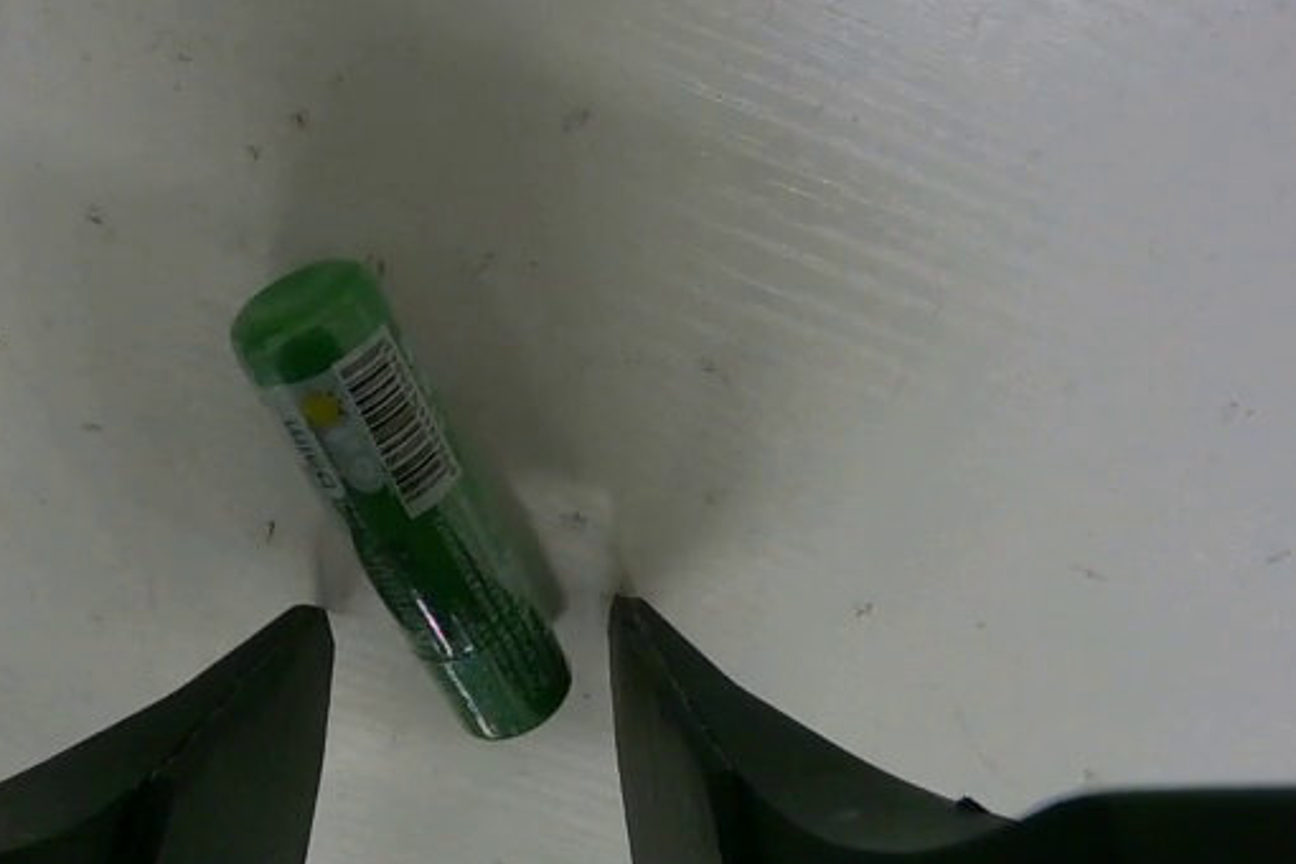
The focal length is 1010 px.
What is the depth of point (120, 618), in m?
0.158
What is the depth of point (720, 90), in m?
0.106
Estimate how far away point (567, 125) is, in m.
0.109
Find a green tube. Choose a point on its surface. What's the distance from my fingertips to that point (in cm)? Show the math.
Where the fingertips would meet: pixel (467, 625), depth ~ 14.9 cm
Green tube: pixel (321, 346), depth ~ 11.0 cm
Ahead = object depth - fingertip depth = 11.0 - 14.9 = -3.9 cm
Right of the fingertips ~ -1.5 cm
Down from the fingertips ~ -3.5 cm
Total distance = sqrt(ahead**2 + right**2 + down**2) = sqrt((-3.9)**2 + (-1.5)**2 + (-3.5)**2) = 5.5 cm
